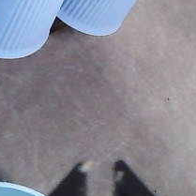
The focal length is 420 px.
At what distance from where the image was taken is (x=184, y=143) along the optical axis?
41.3cm

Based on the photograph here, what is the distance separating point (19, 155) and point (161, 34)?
0.225 metres

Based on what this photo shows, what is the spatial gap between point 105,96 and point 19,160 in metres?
0.106

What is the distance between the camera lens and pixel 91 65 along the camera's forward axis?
1.280 feet

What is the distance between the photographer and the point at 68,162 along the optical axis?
0.337 meters

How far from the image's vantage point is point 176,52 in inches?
18.25

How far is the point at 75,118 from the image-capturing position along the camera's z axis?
14.05 inches

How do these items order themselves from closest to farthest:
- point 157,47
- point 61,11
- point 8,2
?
1. point 8,2
2. point 61,11
3. point 157,47

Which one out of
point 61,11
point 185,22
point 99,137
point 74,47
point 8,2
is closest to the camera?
point 8,2

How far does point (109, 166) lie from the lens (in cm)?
35.6

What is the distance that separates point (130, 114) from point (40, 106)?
0.298 ft

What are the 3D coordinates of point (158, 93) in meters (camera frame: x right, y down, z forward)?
(0.061, -0.005, 0.423)

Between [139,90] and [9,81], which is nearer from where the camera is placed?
[9,81]

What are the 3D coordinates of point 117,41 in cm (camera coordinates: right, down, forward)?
(2.0, -5.6, 42.2)

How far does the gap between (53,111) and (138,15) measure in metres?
0.167

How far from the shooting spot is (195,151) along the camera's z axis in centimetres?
41.6

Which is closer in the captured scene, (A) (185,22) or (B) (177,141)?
(B) (177,141)

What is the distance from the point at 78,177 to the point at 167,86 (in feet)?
1.091

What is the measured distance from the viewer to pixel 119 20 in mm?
351

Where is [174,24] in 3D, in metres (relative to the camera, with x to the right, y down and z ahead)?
(0.088, -0.084, 0.483)

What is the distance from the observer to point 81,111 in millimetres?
363

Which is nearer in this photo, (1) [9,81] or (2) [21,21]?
(2) [21,21]

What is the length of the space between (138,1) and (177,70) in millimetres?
89
